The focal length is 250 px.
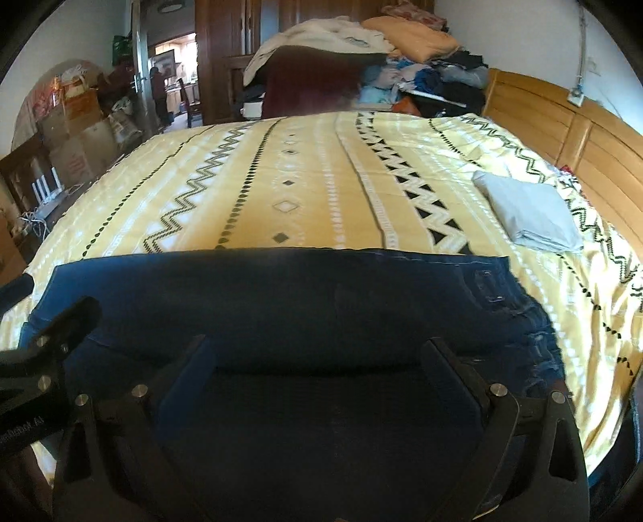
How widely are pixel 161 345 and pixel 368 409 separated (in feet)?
0.571

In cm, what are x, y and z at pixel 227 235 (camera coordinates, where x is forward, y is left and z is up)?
(32.0, 12.7, 4.6)

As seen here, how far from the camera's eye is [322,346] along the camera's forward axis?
0.185m

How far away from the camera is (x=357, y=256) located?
25.6cm

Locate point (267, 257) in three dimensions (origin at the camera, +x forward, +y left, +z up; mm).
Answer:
(249, 54, 11)

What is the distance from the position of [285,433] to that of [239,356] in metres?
0.070

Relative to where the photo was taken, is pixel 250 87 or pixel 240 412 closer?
pixel 240 412

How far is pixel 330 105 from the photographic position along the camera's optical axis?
1.290 m

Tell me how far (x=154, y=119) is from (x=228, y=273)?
232.8 centimetres

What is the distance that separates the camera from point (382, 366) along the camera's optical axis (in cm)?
17.5

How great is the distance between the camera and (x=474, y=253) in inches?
12.63

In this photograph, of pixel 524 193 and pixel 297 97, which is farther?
pixel 297 97

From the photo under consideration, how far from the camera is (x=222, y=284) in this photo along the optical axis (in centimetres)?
22.5

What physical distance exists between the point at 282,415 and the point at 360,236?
25.0 centimetres

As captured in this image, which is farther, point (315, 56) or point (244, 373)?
point (315, 56)

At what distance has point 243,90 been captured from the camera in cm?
133.0

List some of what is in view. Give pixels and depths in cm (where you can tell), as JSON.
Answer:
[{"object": "dark wooden wardrobe", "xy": [241, 48]}, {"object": "folded grey cloth", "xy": [527, 213], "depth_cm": 38.0}]

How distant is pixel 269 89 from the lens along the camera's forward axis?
1.188 metres
